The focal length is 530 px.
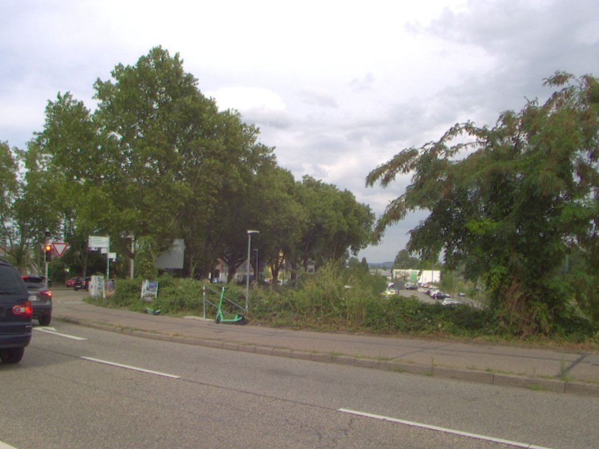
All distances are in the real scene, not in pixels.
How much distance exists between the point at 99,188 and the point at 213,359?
36751mm

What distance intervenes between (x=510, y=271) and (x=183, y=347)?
7621 millimetres

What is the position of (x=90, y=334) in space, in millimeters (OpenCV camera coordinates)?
(-5773, 2903, 14078)

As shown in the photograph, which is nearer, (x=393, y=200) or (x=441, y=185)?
(x=441, y=185)

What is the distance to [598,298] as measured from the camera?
11728 mm

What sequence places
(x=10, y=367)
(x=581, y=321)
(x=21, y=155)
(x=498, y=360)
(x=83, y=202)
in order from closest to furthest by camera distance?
(x=10, y=367)
(x=498, y=360)
(x=581, y=321)
(x=83, y=202)
(x=21, y=155)

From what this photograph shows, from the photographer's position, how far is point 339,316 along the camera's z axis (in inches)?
599

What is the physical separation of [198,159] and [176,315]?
39.2m

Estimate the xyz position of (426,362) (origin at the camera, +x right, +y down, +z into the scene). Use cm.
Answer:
(226, 236, 931)

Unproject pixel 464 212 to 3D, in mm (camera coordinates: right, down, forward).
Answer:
(3968, -249, 12920)

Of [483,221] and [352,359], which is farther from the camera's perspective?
[483,221]

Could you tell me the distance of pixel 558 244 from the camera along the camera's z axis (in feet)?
36.9

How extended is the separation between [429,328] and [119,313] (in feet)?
40.5

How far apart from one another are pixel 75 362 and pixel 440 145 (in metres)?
8.39

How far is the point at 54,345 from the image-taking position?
1115cm

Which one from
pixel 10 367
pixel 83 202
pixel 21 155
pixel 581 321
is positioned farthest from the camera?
pixel 21 155

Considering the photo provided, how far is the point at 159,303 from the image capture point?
20.5 m

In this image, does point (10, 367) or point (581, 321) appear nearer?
point (10, 367)

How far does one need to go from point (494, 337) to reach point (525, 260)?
1806 millimetres

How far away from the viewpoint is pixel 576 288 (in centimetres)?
1186

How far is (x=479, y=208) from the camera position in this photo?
13.2m

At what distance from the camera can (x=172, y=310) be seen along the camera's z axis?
19698mm

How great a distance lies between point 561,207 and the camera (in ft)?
35.6
